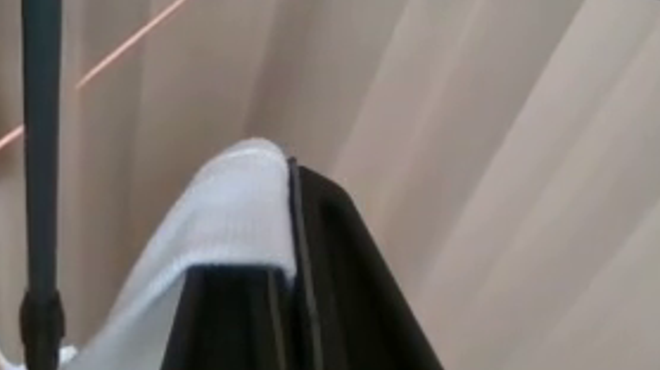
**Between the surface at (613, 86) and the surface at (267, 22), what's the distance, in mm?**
The distance is about 343 mm.

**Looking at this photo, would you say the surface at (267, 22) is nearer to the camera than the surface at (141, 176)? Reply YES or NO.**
YES

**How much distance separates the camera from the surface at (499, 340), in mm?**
It's about 1116 mm away.

